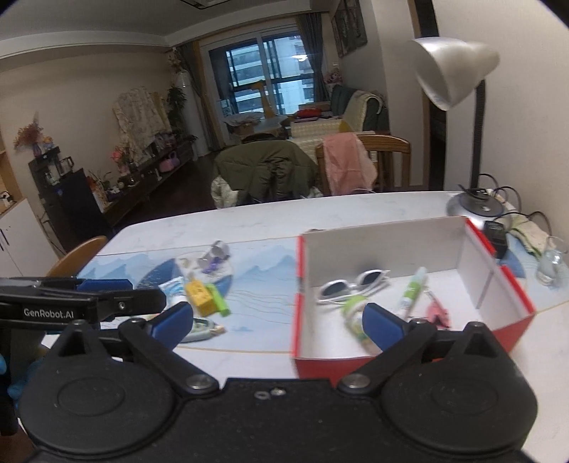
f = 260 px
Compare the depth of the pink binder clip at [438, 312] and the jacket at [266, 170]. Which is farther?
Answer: jacket
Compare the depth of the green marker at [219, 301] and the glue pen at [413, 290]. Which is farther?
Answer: green marker
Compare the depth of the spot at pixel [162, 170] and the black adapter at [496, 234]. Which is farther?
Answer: spot at pixel [162, 170]
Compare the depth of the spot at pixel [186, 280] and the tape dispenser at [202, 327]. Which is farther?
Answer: spot at pixel [186, 280]
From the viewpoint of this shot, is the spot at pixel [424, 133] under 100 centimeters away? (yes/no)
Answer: no
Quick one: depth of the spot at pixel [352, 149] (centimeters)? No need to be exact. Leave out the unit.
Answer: 114
